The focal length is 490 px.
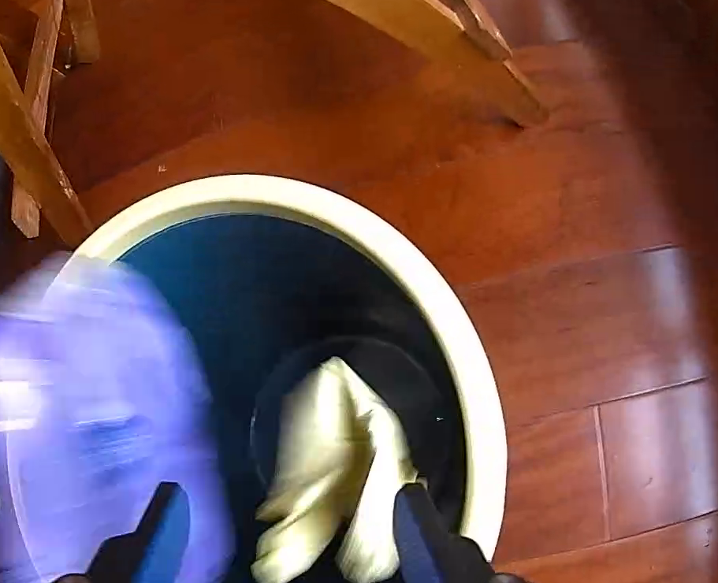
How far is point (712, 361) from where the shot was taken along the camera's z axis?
1.169 ft

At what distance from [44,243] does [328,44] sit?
445mm

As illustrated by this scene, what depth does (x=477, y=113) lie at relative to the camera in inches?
17.78

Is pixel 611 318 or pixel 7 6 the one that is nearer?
pixel 611 318

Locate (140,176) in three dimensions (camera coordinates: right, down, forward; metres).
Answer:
(-0.256, -0.147, 0.534)

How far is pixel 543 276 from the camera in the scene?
0.41 m

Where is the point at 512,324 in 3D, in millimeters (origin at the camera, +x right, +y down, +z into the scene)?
(133, 26, 406)

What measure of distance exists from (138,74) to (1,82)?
15.10 inches

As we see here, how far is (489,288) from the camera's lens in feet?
1.37

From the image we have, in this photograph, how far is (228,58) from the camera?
1.776 ft

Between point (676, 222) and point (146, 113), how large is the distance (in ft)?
2.00

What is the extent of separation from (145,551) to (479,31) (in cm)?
33.8

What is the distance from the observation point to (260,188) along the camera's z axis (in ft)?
0.64

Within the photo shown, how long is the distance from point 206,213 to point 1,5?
0.67m

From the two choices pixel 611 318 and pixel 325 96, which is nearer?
pixel 611 318

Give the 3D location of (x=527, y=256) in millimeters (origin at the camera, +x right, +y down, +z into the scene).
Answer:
(150, -34, 415)

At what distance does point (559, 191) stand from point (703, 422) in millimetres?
247

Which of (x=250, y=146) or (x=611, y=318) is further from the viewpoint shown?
(x=250, y=146)

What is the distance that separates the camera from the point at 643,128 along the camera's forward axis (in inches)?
16.14

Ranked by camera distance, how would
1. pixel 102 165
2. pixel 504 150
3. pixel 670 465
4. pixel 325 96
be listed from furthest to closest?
pixel 102 165
pixel 325 96
pixel 504 150
pixel 670 465

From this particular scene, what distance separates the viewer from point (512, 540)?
367 millimetres

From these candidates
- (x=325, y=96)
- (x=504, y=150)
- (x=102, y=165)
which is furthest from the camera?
(x=102, y=165)

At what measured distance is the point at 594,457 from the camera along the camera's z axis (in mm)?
367
